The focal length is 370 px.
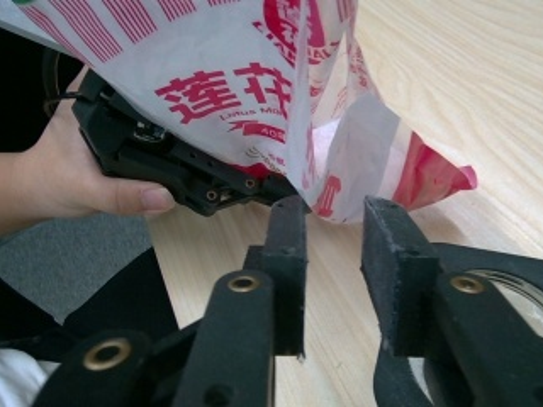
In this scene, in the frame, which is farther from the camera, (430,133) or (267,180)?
(430,133)

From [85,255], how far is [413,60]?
1.135 m

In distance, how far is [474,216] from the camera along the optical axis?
0.754 feet

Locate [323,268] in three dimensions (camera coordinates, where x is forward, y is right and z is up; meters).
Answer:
(0.246, 0.035, -0.044)

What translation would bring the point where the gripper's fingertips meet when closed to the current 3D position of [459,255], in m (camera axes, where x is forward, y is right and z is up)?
(0.028, 0.055, -0.014)

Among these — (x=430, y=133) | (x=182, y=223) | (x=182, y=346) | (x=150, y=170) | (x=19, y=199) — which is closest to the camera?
(x=182, y=346)

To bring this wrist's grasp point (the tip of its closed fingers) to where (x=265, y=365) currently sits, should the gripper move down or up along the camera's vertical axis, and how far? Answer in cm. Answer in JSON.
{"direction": "down", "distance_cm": 1.7}

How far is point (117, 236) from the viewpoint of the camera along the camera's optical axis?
1.168m

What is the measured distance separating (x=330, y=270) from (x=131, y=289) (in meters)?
0.232

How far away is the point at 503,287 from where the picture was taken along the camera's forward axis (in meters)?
0.134

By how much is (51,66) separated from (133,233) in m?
1.003

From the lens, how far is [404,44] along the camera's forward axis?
33.3cm

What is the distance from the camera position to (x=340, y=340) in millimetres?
218

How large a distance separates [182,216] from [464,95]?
247mm

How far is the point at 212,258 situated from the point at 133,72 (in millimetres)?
179

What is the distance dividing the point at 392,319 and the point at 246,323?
3.4 centimetres

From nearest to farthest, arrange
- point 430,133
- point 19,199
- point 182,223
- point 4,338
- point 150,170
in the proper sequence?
point 150,170 → point 19,199 → point 430,133 → point 182,223 → point 4,338

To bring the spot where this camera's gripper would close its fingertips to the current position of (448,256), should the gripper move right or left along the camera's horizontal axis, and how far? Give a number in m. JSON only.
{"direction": "right", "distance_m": 0.052}

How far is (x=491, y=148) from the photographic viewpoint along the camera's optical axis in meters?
0.250

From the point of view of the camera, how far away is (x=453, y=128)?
0.269 m

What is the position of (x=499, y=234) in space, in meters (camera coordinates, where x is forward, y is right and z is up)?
(0.219, 0.143, -0.020)

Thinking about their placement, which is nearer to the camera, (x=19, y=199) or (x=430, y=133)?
(x=19, y=199)

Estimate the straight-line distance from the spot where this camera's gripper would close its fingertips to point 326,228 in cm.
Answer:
15.1

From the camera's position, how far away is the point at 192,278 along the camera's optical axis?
0.275 m

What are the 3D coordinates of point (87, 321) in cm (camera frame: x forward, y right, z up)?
(37.2, -17.7, -11.4)

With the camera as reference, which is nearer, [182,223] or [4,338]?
[182,223]

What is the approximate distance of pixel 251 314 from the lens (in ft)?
0.207
